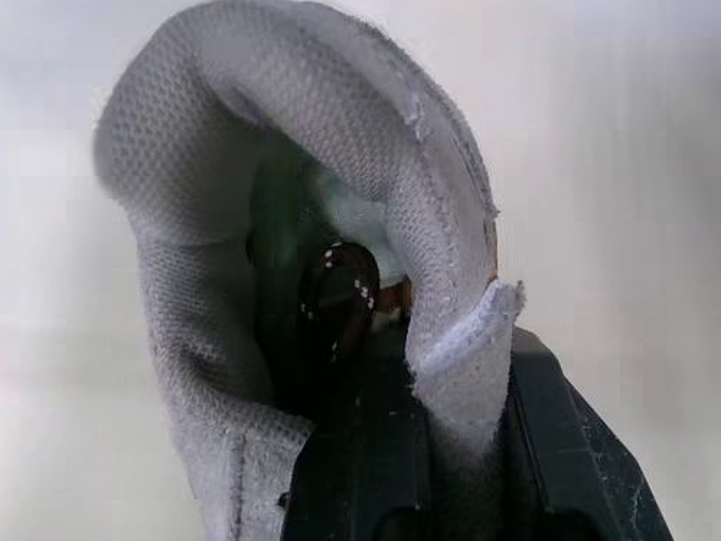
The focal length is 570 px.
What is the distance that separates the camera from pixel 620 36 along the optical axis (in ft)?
0.923

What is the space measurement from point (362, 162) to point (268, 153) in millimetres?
24

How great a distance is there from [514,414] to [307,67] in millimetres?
44

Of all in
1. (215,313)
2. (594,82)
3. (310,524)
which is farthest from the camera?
(594,82)

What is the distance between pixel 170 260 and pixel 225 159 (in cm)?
1.5

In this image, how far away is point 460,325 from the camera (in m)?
0.062

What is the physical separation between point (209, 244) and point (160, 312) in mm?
11

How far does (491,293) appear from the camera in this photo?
6.2cm

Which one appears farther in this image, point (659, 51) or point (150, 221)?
point (659, 51)

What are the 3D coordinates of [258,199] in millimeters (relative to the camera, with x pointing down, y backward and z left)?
(-11, -90, 16)

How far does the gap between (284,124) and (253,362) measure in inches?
1.36

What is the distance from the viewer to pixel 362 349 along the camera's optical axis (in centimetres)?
8.8

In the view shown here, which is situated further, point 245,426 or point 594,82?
point 594,82

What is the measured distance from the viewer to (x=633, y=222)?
0.243m

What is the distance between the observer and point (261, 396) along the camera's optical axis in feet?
0.259

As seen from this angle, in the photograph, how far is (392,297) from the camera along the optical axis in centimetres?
9.0

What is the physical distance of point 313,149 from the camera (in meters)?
0.064

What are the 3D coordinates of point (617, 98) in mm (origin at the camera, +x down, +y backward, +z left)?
(-84, -270, -126)

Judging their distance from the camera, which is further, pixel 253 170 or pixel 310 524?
pixel 253 170

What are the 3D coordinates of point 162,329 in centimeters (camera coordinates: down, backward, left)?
(0.8, -7.6, 2.6)

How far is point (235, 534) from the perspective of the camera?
0.073m

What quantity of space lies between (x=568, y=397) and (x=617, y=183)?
0.217 meters

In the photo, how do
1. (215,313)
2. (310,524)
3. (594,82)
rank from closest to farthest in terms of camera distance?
(310,524) → (215,313) → (594,82)
